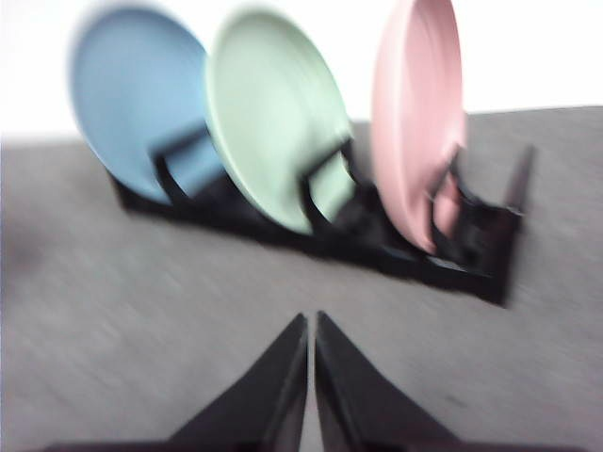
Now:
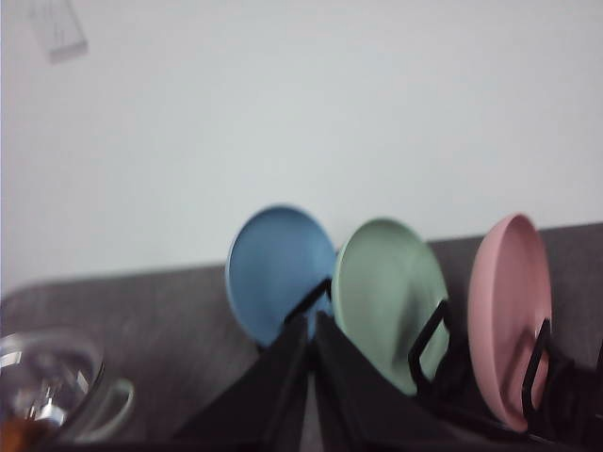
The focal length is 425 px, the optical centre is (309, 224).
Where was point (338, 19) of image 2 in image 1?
out of view
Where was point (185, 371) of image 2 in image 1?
[23, 225]
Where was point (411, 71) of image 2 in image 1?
out of view
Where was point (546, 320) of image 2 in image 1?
[459, 145]
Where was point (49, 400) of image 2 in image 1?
out of view
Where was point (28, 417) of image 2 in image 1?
out of view
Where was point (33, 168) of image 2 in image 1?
out of view
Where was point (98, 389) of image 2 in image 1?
out of view
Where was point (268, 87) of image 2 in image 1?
out of view
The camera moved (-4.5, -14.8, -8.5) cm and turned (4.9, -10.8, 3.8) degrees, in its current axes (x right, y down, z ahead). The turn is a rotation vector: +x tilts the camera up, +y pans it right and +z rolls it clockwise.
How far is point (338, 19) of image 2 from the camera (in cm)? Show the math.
Same point in image 1: out of view, so can't triangulate
Depth by eye: about 68.1 cm
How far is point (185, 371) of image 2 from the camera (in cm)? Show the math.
Same point in image 1: (23, 225)
Lens distortion: small
With the camera's turn undone = (23, 225) rotated by (-4.9, 10.8, -3.8) degrees = (128, 274)
Shift in y = 274 - 371 = -97 px
Pixels from centre = 274 - 224 = 50 px
Depth = (focal length * move down - pixels from centre * move ahead) / shift = (425 * (-14.8) - 50 * (-8.5)) / (-97) = (-6290 - (-425)) / (-97) = -5865 / (-97) = 60.5 cm
